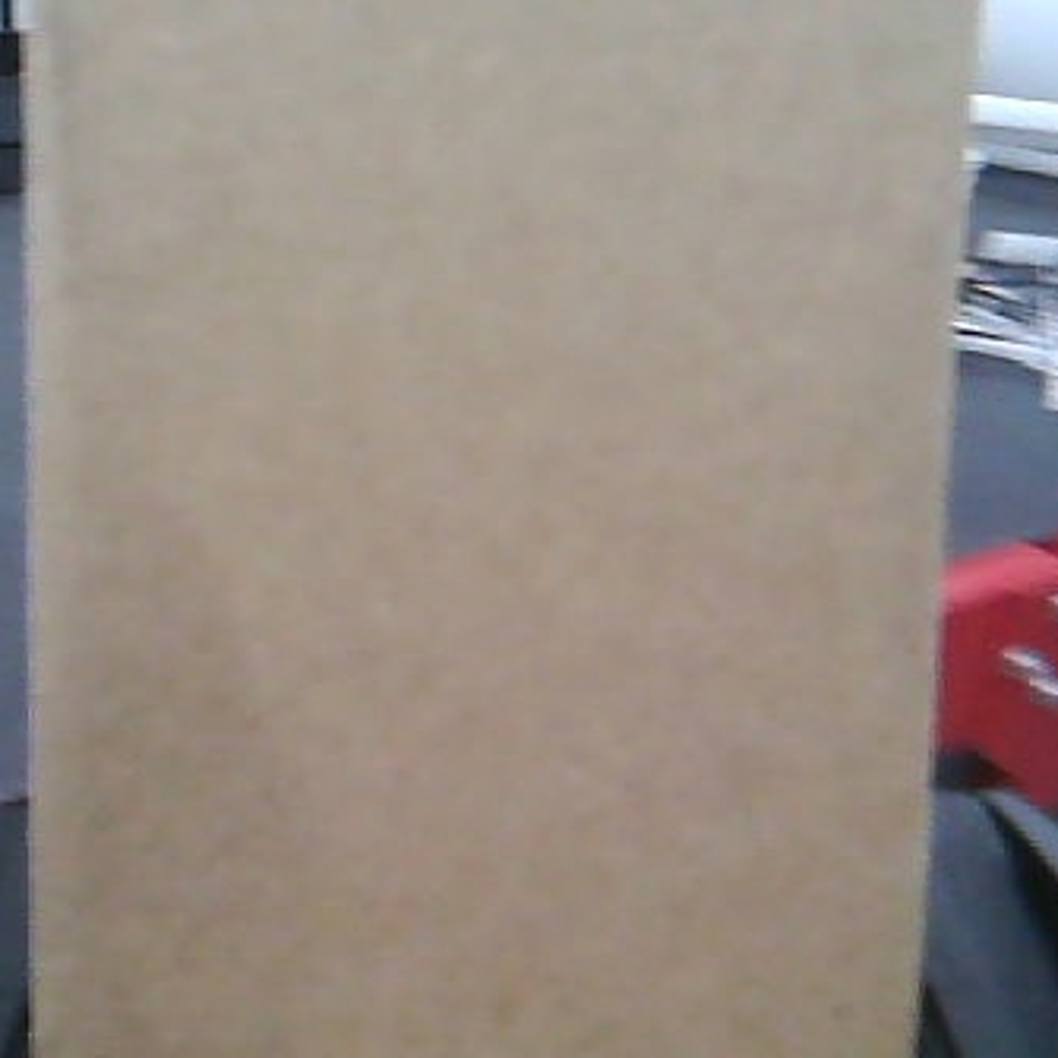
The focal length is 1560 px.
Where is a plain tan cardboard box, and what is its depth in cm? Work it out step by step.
Position in the image: (494, 134)
Endpoints: (36, 527), (936, 527)
Apparent span = 936 - 36 = 900 px
Real span: about 5.0 cm
Depth = focal length * real span / apparent span = 1560 * 5.0 / 900 = 8.7 cm
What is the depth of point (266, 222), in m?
0.083
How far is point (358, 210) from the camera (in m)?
0.083
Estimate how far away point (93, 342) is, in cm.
8.3
